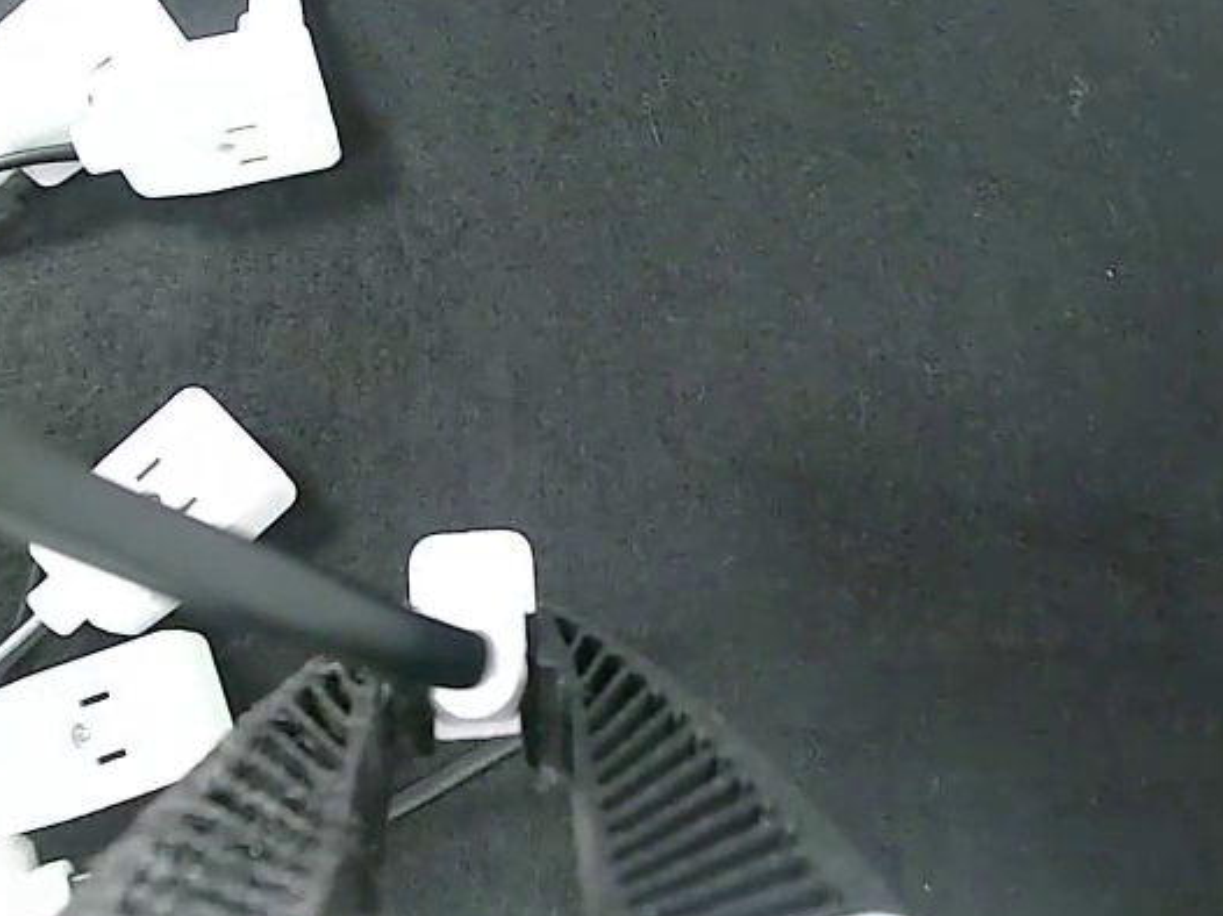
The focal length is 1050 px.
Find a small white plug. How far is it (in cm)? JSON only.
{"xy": [226, 110], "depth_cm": 23.0}
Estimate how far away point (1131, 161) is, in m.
0.24
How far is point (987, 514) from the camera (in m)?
0.23
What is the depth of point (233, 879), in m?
0.09
